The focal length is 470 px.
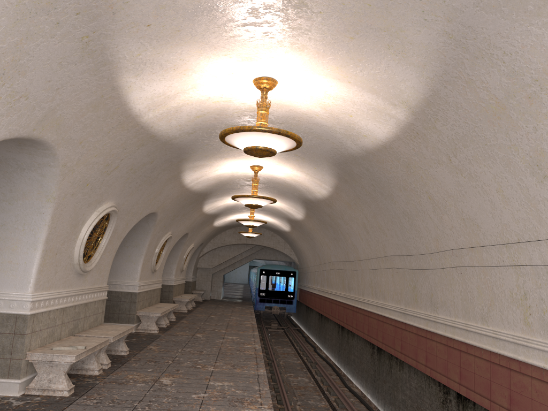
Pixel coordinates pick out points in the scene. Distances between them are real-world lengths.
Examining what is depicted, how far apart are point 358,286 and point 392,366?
2929 mm

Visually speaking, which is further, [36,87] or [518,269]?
[518,269]

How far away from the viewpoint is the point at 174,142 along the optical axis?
7.51 meters

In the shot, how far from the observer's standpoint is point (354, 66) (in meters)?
4.94

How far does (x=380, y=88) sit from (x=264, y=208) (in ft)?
40.9

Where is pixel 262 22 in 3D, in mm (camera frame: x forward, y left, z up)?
(4443, 108, 1711)

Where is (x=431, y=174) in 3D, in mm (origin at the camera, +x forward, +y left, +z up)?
(5974, -1977, 387)

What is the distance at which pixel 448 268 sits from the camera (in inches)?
261

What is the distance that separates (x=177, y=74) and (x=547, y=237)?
4.10 meters

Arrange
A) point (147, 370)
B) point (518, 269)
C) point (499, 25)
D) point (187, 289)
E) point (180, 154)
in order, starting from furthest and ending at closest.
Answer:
point (187, 289) > point (180, 154) > point (147, 370) > point (518, 269) > point (499, 25)

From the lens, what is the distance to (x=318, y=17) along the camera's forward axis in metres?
4.26

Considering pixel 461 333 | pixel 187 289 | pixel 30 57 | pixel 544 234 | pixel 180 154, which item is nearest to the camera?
pixel 30 57

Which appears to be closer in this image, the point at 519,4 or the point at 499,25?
the point at 519,4

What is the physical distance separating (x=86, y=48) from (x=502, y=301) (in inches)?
196

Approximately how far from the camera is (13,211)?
5.87 meters

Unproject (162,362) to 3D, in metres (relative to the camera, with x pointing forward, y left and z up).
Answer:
(8.40, 1.97, -2.77)

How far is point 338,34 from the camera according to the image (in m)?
4.46

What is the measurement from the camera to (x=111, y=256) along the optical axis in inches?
359

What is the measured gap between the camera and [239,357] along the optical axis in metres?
9.38

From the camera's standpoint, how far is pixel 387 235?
890 cm

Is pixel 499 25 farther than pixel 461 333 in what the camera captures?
No

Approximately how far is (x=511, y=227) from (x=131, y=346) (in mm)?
7721

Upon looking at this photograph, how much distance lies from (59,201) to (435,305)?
5523 millimetres
